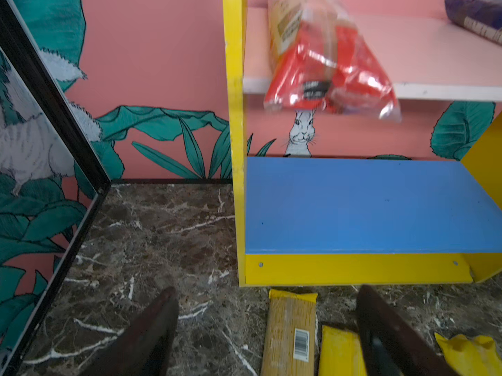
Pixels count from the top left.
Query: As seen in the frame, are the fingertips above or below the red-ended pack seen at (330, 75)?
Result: below
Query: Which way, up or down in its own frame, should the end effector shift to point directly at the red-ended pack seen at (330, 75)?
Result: up
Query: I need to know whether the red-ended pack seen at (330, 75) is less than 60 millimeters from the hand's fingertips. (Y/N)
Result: N
